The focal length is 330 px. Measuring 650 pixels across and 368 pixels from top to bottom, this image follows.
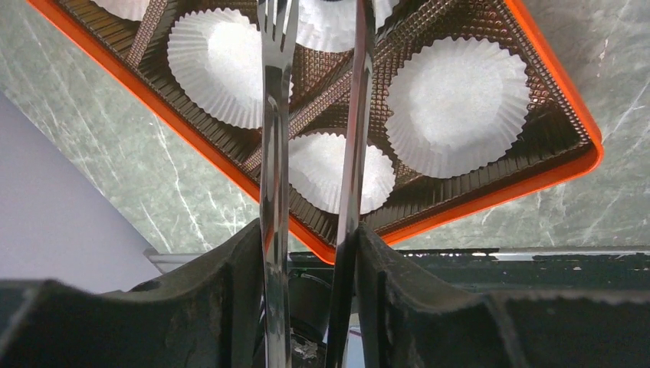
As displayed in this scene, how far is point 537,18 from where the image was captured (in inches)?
6.85

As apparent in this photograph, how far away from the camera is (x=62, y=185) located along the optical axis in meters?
0.425

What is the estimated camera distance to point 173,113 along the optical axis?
23.8cm

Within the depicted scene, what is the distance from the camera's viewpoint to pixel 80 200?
1.457 ft

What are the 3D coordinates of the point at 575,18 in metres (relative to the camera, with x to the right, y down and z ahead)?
(0.129, -0.087, 0.169)

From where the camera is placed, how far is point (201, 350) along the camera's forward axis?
0.079 metres

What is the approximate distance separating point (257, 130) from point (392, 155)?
0.346ft

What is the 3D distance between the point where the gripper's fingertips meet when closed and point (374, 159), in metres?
0.103

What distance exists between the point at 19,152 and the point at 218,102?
318 mm

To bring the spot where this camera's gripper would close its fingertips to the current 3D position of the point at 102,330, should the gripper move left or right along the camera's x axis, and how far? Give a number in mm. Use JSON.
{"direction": "left", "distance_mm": 26}

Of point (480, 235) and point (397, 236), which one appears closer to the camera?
point (397, 236)

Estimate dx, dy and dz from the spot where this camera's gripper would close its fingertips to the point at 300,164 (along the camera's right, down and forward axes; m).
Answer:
(-0.014, -0.036, 0.129)

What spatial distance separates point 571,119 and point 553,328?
16.6cm

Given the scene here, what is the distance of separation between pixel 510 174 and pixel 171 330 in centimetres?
18.7

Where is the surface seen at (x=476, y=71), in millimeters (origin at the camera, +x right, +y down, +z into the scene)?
(89, -67, 191)

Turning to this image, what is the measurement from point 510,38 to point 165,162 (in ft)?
1.100

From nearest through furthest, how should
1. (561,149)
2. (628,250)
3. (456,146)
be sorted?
1. (561,149)
2. (456,146)
3. (628,250)

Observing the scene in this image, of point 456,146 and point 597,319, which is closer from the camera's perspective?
point 597,319

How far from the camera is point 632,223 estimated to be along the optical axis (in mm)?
230

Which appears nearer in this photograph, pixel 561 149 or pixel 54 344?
pixel 54 344

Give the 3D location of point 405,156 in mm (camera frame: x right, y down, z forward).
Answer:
(54, -20, 221)

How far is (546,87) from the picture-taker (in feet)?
0.538

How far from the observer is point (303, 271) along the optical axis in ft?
1.264

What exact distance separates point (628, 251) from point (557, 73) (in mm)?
197

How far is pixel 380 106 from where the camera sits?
20.0cm

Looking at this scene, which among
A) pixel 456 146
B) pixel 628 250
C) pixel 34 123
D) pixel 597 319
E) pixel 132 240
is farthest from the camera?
pixel 132 240

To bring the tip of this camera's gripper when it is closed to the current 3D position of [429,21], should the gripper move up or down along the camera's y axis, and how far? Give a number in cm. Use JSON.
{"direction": "up", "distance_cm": 9.3}
